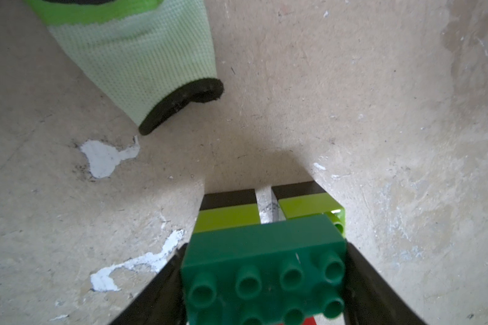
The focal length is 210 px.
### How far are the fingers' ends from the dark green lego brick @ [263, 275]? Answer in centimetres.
1.8 cm.

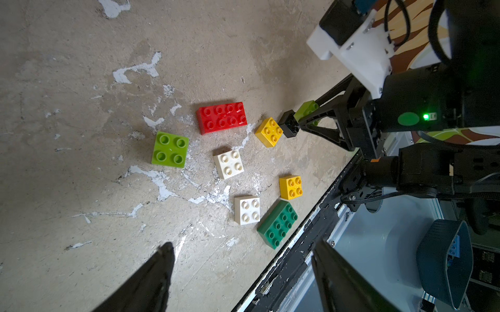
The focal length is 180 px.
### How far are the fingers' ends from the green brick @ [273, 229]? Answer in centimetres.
18.4 cm.

